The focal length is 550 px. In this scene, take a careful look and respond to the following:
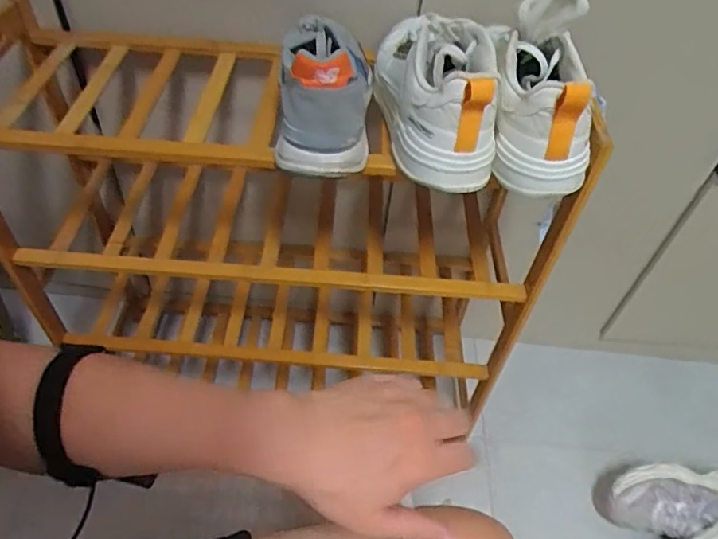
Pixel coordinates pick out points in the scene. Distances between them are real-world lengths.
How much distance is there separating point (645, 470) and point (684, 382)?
11.47 inches

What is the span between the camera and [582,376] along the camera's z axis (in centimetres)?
115.8

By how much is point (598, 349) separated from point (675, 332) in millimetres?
146

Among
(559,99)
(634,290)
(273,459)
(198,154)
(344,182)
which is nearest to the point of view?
(273,459)

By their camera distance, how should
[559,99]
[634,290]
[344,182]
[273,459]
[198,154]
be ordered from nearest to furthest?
1. [273,459]
2. [559,99]
3. [198,154]
4. [344,182]
5. [634,290]

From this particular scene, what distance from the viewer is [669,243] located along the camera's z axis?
3.248 feet

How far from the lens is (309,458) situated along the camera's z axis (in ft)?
1.166

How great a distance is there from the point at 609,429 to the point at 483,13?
2.611ft

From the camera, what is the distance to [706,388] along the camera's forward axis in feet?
3.771

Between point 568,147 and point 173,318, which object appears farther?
point 173,318

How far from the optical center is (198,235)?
976 millimetres

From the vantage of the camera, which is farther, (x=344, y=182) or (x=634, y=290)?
(x=634, y=290)

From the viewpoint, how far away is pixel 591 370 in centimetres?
116.6

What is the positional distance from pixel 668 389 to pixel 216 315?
937 millimetres

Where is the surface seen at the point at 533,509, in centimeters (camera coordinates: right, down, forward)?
(31.6, 43.7, 102.2)

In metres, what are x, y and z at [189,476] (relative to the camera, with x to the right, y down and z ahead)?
(-0.302, 0.369, 0.962)

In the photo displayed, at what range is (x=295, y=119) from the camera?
51.3 cm

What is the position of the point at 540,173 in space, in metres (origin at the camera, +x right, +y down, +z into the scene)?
(0.167, -0.089, 0.520)

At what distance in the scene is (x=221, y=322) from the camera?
3.853ft

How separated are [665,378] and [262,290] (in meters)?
0.842

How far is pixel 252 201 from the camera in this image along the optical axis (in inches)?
35.35

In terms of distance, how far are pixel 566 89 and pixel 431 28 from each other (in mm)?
187

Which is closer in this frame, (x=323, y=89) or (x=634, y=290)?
(x=323, y=89)
